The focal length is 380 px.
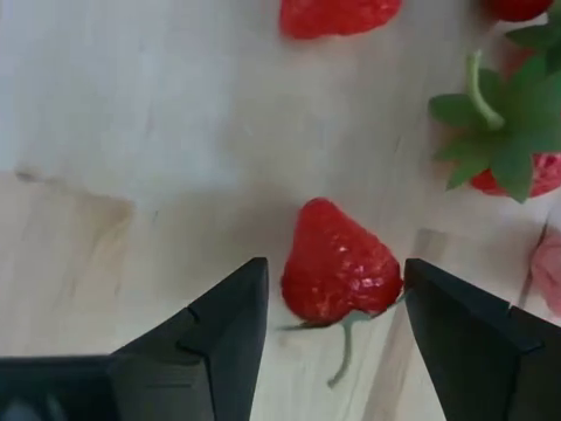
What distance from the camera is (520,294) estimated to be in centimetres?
12.7

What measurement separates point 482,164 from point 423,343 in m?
0.05

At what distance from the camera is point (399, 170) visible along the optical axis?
11.8 centimetres

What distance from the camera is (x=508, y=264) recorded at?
125 millimetres

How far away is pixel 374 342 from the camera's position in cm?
12.7

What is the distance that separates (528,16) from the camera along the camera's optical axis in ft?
0.34

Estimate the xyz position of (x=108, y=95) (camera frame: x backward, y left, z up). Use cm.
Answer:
(-11.1, 4.8, 3.2)

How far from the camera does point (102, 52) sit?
10.9 cm

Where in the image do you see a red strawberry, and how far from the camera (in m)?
(339, 266), 0.092 m

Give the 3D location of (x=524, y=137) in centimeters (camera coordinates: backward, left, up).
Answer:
(-9.5, -6.4, 1.9)

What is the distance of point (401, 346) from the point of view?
5.03 inches

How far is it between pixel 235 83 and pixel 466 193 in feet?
0.26

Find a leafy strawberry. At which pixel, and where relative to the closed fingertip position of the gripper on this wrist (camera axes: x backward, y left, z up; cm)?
(528, 152), offset (1.4, -4.5, 3.4)

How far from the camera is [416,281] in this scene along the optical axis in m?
0.10

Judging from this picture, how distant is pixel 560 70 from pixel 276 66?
0.08m

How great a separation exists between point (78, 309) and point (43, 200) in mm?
34

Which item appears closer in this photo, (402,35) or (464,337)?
(464,337)

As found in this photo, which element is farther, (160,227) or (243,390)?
(160,227)
